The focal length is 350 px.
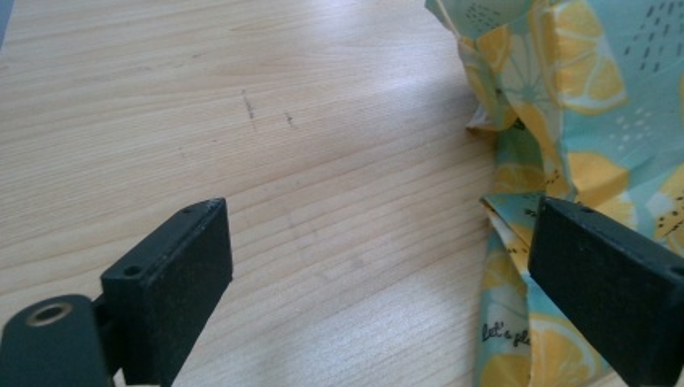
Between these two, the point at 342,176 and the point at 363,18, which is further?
the point at 363,18

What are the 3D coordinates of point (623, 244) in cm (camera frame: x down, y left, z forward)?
(1.0, -5.7, 7.0)

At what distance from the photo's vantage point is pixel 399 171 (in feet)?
0.612

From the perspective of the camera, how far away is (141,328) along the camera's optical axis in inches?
2.40

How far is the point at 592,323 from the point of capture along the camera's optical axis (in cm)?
7.6

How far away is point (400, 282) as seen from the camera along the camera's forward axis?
149 millimetres

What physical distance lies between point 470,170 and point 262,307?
0.126 metres

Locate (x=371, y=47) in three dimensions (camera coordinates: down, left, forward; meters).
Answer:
(-0.109, -0.022, 0.261)

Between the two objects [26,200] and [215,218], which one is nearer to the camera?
[215,218]

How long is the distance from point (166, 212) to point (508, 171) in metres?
0.174

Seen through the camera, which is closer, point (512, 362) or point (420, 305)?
point (512, 362)

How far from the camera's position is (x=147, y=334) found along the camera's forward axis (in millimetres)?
61

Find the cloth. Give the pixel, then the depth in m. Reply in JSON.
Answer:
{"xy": [565, 121], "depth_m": 0.132}

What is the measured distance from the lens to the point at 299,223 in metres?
0.167

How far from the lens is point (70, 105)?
0.719 feet

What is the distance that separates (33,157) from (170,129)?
0.240 ft

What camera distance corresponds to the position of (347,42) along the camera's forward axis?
26.5 cm

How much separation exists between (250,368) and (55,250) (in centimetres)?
10.8
